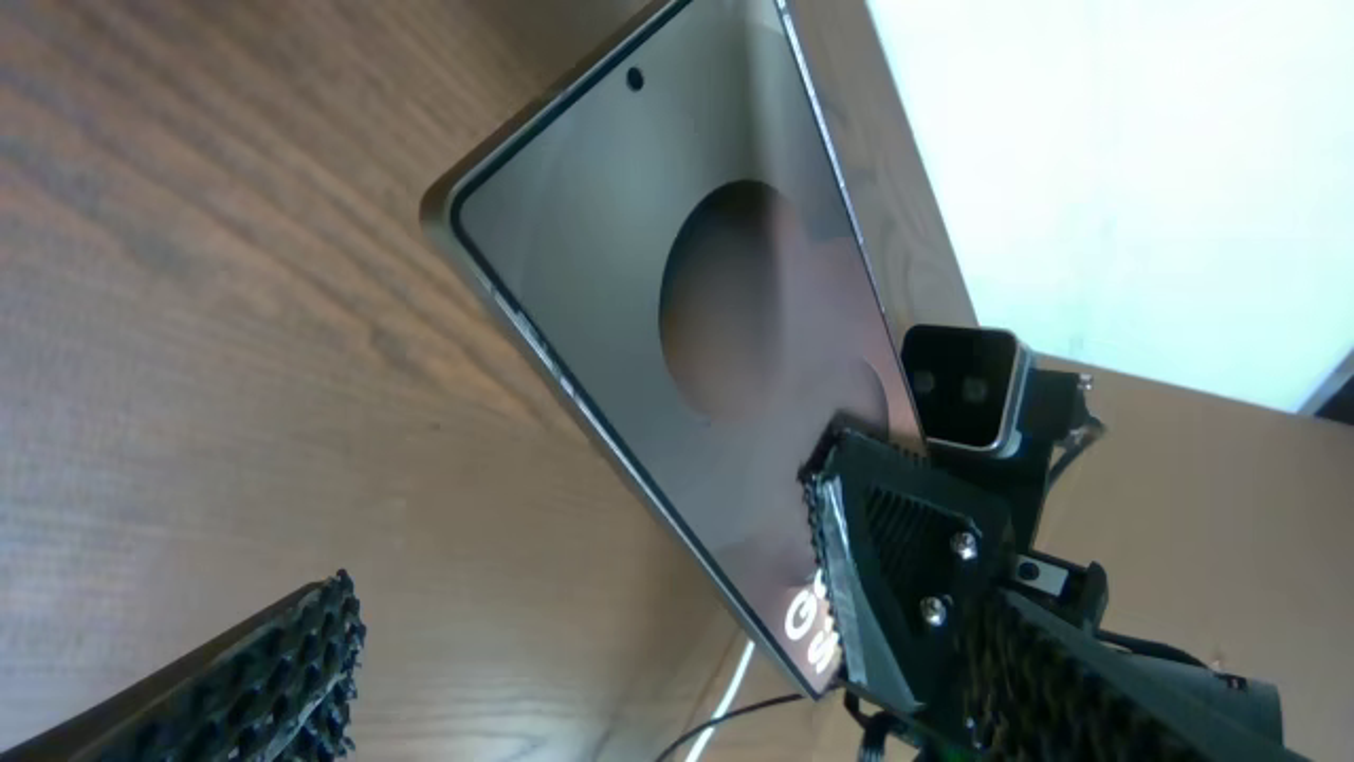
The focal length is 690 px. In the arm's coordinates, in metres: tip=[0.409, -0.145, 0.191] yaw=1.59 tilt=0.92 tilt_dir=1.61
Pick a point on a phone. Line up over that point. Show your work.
Phone: at (642, 221)
Spot straight below the gripper: (148, 316)
Offset right in the picture: about 0.027 m
Offset up in the picture: about 0.047 m
Picture right, in the arm's axes = (cos(yaw), sin(yaw)) = (cos(1.59), sin(1.59)) = (-0.019, 1.000)
Picture up, in the arm's axes = (-sin(yaw), cos(yaw)) = (-1.000, -0.019)
Move = offset right * picture right + offset up * picture up = 0.027 * (-0.019, 1.000) + 0.047 * (-1.000, -0.019) = (-0.048, 0.026) m
Target = tip + move = (0.409, -0.145) + (-0.048, 0.026) = (0.361, -0.119) m
Length of the move = sqrt((-0.048)^2 + 0.026^2) = 0.055 m
Lined up before moving (within 0.02 m)? 0.055 >= 0.02, so no
